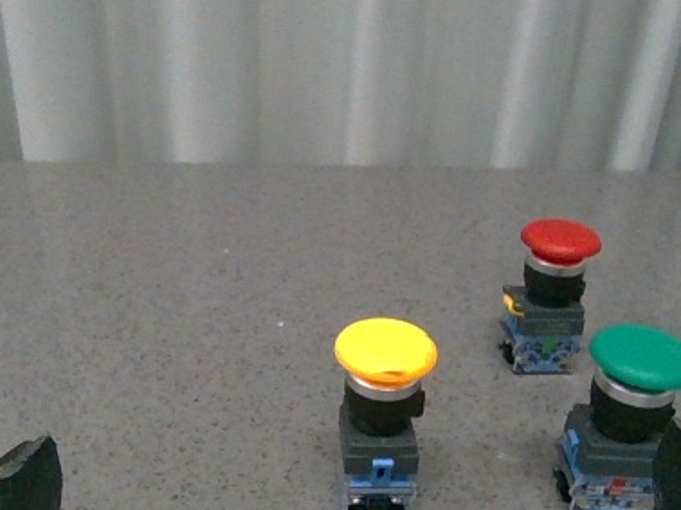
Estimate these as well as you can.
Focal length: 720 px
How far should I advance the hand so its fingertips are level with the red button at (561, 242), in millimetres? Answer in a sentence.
The forward offset of the red button at (561, 242) from the gripper's fingertips along the approach axis is 237 millimetres.
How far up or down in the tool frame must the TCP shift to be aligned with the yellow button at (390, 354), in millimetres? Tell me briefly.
It's 85 millimetres down in the gripper's frame.
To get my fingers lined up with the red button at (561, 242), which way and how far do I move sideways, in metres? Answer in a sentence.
Seen from the wrist camera, the red button at (561, 242) is offset from the fingertips by 0.127 metres to the right.
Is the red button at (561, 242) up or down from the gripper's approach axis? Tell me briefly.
The gripper should go down.
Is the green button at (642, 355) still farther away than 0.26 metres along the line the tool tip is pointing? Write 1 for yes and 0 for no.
0
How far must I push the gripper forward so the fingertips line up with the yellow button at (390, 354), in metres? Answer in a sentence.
Measured along the approach axis, the fingertips are short of the yellow button at (390, 354) by 0.146 metres.
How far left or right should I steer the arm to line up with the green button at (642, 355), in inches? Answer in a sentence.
Measured left/right from the fingertips, the green button at (642, 355) sits 4.8 inches to the right.
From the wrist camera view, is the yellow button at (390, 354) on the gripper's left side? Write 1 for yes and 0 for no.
0
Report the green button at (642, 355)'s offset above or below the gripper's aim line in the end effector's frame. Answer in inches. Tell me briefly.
It's 3.2 inches down in the gripper's frame.
